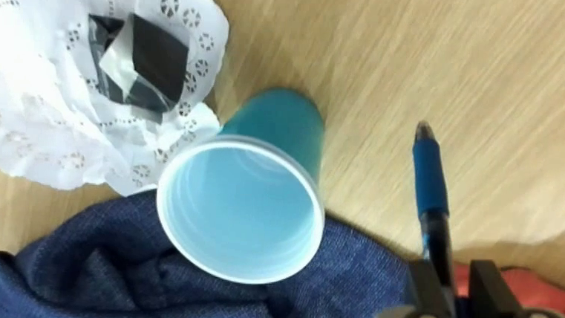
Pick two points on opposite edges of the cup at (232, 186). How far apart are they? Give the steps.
True size ≈ 9.2 cm
Opposite edges: (158, 187), (316, 185)
Size in pixels = √((316 − 158)² + (187 − 185)²) = 158 px
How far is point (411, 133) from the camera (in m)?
0.409
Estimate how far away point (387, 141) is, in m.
0.415
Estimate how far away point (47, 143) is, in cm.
41.7
